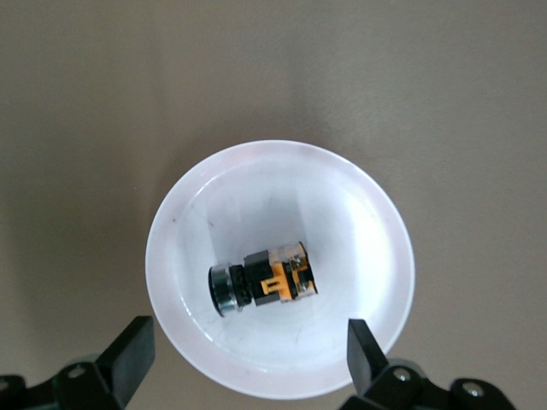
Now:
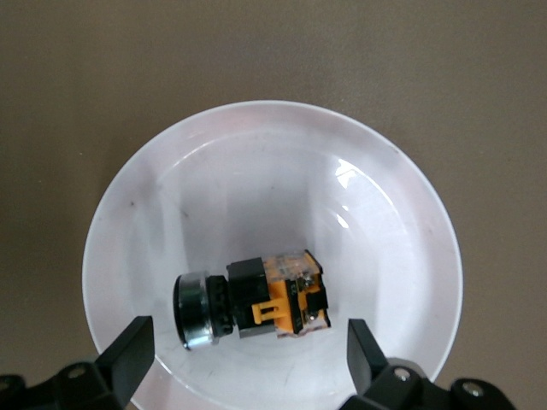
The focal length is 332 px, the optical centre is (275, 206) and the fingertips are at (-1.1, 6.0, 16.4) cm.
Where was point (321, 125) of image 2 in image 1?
[300, 153]
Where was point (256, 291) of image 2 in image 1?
[264, 272]
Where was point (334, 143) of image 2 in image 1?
[311, 164]
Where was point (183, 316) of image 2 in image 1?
[216, 293]
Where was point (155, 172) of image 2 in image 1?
[187, 197]
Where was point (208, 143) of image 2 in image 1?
[222, 173]
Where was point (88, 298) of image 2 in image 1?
[151, 290]
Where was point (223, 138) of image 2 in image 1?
[232, 168]
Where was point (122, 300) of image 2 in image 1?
[174, 289]
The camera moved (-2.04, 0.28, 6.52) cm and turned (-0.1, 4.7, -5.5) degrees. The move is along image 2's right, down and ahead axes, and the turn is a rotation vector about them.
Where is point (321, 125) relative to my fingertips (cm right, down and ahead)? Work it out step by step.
Match in image 1: (300, 153)
Lens distortion: small
Without the rotation = (300, 153) rotated by (0.1, -4.7, 5.5) degrees = (278, 154)
Parallax in x = 278 - 321 = -43 px
Pixels from centre = 278 - 275 = 3 px
Depth = (focal length * move right - pixels from centre * move ahead) / parallax = (332 * (-2.04) - 3 * 6.52) / (-43) = (-677.28 - 19.56) / (-43) = -696.84 / (-43) = 16.2 cm
Right of the camera = (x - centre x) * depth / focal length = (321 - 275) * 16.2 / 332 = 2.2 cm
Down from the camera = (y - centre y) * depth / focal length = (125 - 206) * 16.2 / 332 = -4.0 cm
Offset = (right, down, depth) - fingertips = (2.2, -4.0, 16.2) - (-1.1, 6.0, 16.4) = (3.3, -10.0, -0.2) cm
Is that point where the fingertips would close? no
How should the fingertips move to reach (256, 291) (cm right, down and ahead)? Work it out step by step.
Match in image 1: (264, 272)
Lens distortion: small
Without the rotation = (264, 272) rotated by (0.1, -4.7, 5.5) degrees = (230, 269)
Parallax in x = 230 - 256 = -26 px
Pixels from centre = 230 - 275 = -45 px
Depth = (focal length * move right - pixels from centre * move ahead) / parallax = (332 * (-2.04) - (-45) * 6.52) / (-26) = (-677.28 - (-293.4)) / (-26) = -383.88 / (-26) = 14.8 cm
Right of the camera = (x - centre x) * depth / focal length = (256 - 275) * 14.8 / 332 = -0.8 cm
Down from the camera = (y - centre y) * depth / focal length = (291 - 206) * 14.8 / 332 = 3.8 cm
Offset = (right, down, depth) - fingertips = (-0.8, 3.8, 14.8) - (-1.1, 6.0, 16.4) = (0.3, -2.2, -1.6) cm
Is that point where the fingertips would close? no
